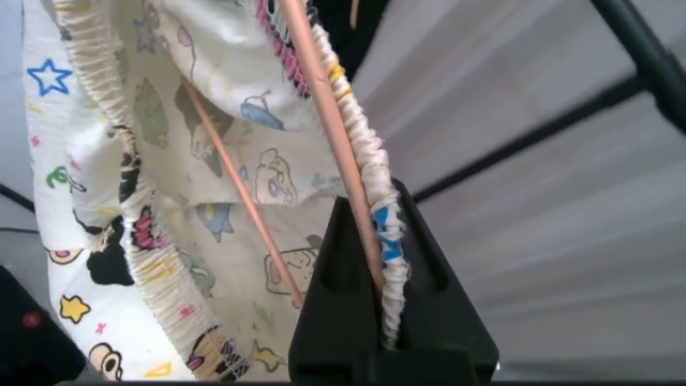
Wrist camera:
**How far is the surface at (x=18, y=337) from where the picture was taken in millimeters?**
634 millimetres

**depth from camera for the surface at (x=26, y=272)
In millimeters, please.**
671 millimetres

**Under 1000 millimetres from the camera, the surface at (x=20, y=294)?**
yes

